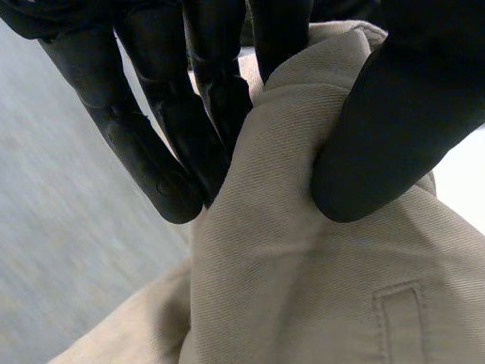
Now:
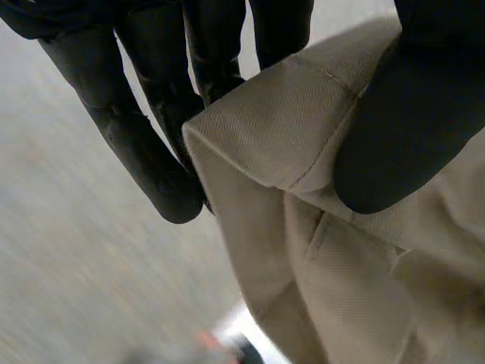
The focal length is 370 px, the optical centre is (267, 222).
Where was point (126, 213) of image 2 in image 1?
[21, 247]
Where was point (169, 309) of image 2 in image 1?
[51, 350]
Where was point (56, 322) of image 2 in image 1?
out of view
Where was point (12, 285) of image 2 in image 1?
out of view
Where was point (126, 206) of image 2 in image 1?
[22, 241]
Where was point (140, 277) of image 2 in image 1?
[24, 314]
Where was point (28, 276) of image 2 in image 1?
out of view
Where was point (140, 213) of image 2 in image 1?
[36, 250]
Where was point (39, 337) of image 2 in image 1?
out of view
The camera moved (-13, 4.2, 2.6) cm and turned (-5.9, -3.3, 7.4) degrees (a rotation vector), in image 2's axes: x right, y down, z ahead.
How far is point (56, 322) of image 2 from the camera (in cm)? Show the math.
Match in image 1: out of view, so can't triangulate
Depth by eye ≈ 55.8 cm
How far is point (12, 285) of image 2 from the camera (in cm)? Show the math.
Match in image 1: out of view, so can't triangulate
Depth by eye ≈ 53.3 cm
